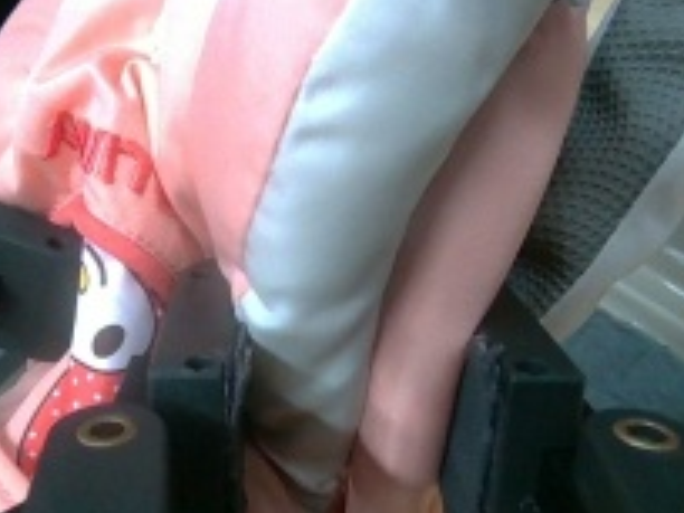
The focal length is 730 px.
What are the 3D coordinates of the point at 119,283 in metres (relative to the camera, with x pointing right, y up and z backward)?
(-0.029, -0.003, -0.093)

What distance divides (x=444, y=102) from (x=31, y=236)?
55 mm

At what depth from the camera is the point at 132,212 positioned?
0.301 feet

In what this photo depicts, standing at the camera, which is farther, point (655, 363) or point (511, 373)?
point (655, 363)

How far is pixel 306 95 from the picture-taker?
6.9cm

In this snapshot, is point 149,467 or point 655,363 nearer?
point 149,467

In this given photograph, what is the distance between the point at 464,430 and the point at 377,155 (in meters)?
0.035

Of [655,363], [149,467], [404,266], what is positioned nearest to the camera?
[149,467]

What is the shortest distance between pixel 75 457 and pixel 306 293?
0.029 m

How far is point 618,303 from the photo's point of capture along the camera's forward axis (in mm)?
299

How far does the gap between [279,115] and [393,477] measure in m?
0.045

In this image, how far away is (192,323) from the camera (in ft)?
0.261

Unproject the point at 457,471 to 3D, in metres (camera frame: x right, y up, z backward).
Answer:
(0.013, -0.025, -0.085)

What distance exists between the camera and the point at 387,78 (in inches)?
2.65

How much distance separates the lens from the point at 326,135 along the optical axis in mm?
69

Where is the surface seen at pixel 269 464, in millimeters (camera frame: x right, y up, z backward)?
(-9, -26, -90)

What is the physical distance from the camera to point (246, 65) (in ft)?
0.245

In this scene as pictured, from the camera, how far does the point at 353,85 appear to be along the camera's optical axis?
67mm

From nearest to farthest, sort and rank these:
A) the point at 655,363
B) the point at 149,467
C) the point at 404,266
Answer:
1. the point at 149,467
2. the point at 404,266
3. the point at 655,363

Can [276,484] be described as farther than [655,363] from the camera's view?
No

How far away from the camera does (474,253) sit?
8.3 centimetres

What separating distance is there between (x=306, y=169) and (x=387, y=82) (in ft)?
0.036
